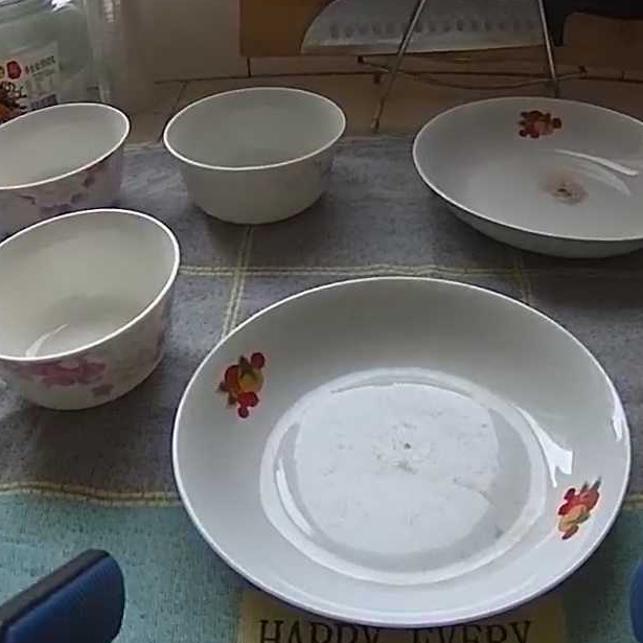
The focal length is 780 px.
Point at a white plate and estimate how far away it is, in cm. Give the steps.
Pixel: (390, 448)
Edge pixels: (174, 451), (628, 451)
Span in pixels = 628 - 174 = 454 px
Physical span ≈ 17.5 cm
Distance = focal length × physical span / span in pixels = 780 × 17.5 / 454 = 30.1 cm
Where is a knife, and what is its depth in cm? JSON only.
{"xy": [460, 14], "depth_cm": 49.7}
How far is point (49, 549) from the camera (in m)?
0.29
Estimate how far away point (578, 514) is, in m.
0.28
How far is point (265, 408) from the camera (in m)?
0.33
